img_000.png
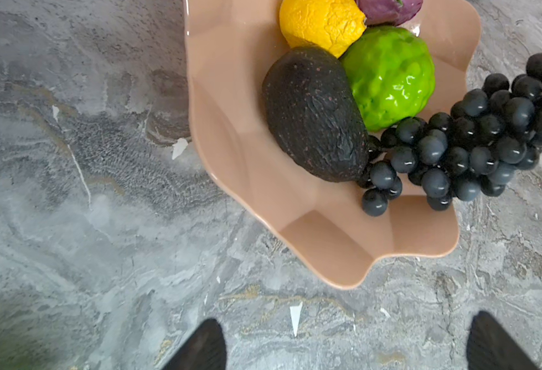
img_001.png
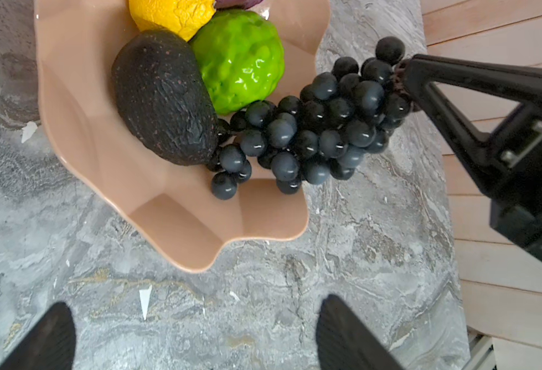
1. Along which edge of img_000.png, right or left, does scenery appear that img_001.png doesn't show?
left
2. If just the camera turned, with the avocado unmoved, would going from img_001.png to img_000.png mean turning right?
no
